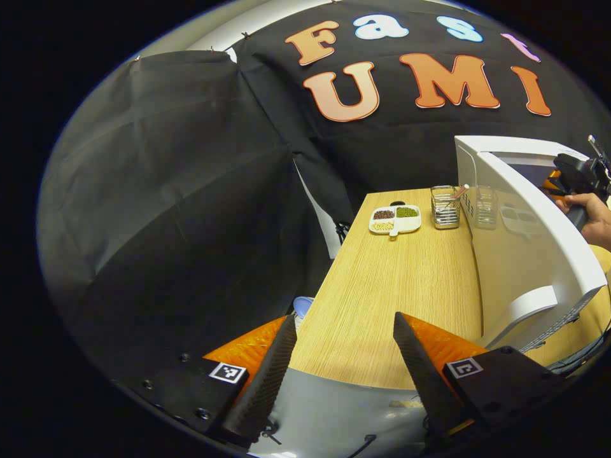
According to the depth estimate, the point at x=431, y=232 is 49.6 centimetres from the camera.
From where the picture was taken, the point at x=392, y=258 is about 47.1 centimetres away.
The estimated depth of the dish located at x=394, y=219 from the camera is 59.7 centimetres.
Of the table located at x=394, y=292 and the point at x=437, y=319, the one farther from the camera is the table located at x=394, y=292.
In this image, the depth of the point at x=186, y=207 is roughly 52.3 centimetres.
